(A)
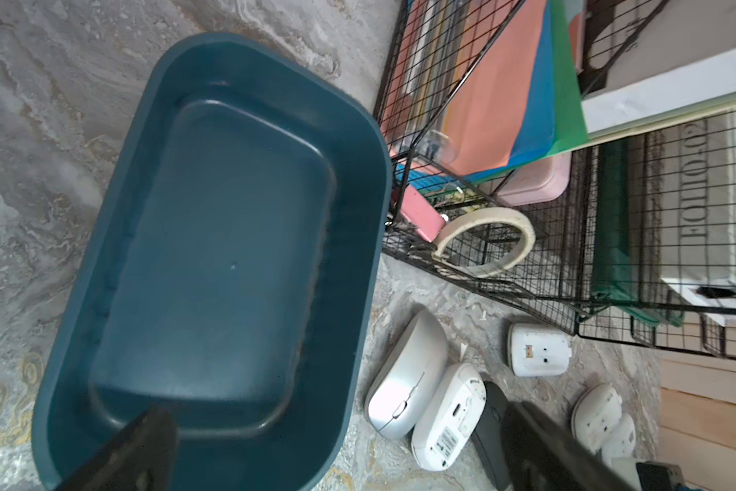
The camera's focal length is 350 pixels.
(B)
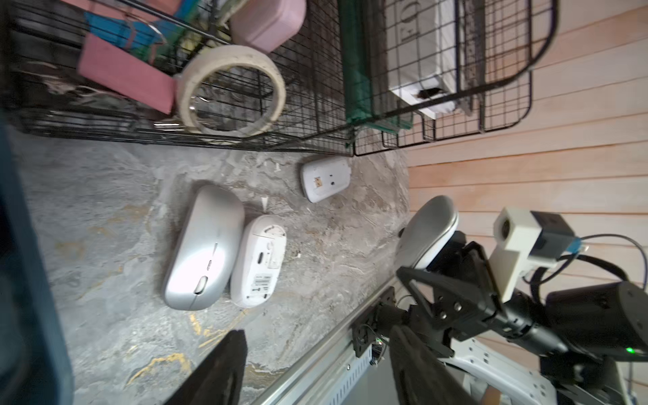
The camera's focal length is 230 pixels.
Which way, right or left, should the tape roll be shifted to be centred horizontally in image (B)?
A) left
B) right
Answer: B) right
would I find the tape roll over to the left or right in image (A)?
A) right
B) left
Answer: A) right
